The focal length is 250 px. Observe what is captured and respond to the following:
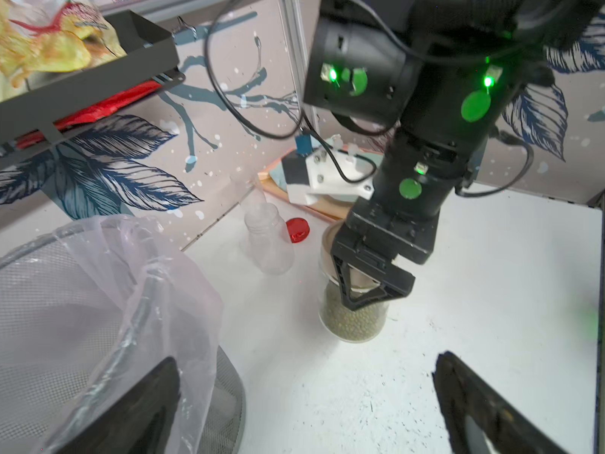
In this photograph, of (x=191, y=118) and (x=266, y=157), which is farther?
(x=266, y=157)

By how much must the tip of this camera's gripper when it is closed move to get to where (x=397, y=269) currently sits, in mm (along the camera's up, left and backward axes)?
(18, -74, -102)

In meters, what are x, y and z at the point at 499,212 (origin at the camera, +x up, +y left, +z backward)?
(0.027, -0.396, -0.511)

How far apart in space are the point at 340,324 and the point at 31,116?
0.41 meters

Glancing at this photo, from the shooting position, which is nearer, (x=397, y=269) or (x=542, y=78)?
(x=542, y=78)

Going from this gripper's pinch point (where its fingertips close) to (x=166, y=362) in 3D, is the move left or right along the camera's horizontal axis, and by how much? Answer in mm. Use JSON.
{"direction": "left", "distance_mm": 49}

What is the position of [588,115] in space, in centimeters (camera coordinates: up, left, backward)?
(19.1, -52.3, -46.0)

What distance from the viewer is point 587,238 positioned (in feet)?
1.43

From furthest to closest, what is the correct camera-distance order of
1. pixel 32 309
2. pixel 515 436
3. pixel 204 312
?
pixel 32 309 > pixel 204 312 > pixel 515 436

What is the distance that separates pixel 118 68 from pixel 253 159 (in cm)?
44.6

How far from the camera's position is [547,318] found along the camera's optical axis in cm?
36.9

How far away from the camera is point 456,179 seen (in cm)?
17.1

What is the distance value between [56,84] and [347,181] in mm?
343

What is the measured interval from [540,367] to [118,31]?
75.9 centimetres

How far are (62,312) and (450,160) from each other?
42.0cm

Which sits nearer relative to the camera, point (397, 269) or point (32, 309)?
point (397, 269)

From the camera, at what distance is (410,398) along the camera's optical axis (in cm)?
33.9

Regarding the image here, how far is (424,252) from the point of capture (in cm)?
18.0

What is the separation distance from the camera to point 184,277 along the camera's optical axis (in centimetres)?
22.0

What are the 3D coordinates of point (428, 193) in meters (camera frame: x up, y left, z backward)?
(0.022, -0.088, -0.178)

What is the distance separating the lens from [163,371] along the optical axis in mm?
88

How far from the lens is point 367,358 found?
1.253 feet

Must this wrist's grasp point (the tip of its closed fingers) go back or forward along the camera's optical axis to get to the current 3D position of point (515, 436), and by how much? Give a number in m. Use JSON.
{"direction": "back", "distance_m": 0.037}

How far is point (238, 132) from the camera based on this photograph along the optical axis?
0.69 meters

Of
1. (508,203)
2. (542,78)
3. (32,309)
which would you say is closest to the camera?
(542,78)

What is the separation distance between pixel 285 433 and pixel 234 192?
1.833ft

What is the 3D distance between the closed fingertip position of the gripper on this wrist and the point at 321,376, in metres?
0.32
